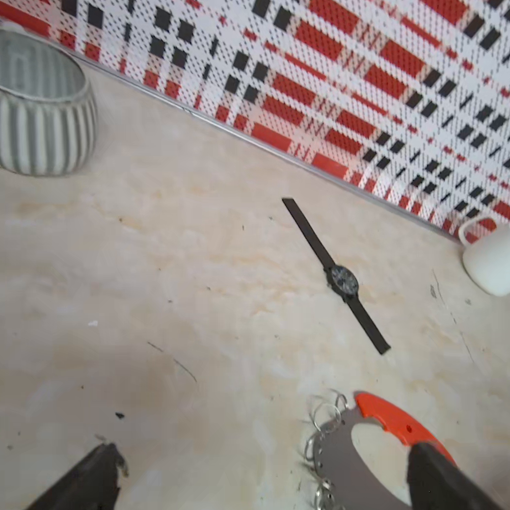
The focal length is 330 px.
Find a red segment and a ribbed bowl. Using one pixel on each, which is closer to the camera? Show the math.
Red segment: pixel (454, 6), depth ≈ 41.2 cm
Ribbed bowl: pixel (22, 102), depth ≈ 23.4 cm
Compare the depths: 23.4 < 41.2
Closer to the camera: ribbed bowl
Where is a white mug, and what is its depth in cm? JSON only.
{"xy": [503, 260], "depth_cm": 51.7}
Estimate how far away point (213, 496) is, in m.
0.22
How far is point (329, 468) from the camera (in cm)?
26.4
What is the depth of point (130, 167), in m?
0.35
